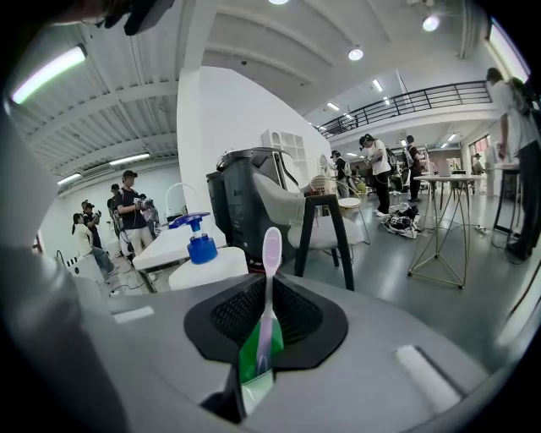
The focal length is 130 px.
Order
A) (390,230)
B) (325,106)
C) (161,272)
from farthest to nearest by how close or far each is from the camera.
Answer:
(325,106)
(390,230)
(161,272)

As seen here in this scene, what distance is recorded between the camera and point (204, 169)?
1.14m

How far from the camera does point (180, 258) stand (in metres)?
0.51

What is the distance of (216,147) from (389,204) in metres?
3.03

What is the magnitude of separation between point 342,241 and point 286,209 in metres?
0.26

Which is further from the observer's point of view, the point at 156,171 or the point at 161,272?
the point at 156,171

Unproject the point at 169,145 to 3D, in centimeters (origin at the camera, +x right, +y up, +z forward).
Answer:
(-275.7, 182.0, 264.8)

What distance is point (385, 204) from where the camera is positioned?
176.1 centimetres

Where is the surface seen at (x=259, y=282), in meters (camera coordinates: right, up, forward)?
(-0.010, -0.057, 0.096)

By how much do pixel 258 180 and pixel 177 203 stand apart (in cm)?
399.0

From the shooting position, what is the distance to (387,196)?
1.71 meters

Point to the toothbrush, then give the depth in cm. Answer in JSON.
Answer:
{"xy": [268, 287], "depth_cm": 10.2}

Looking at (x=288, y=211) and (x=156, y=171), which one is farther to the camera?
(x=156, y=171)

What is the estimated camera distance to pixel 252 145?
7.119 feet

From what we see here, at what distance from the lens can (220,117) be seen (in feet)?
5.87

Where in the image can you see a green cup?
(251, 360)

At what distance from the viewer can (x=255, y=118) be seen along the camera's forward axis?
7.116 feet

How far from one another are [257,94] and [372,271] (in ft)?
11.36

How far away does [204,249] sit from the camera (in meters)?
0.12
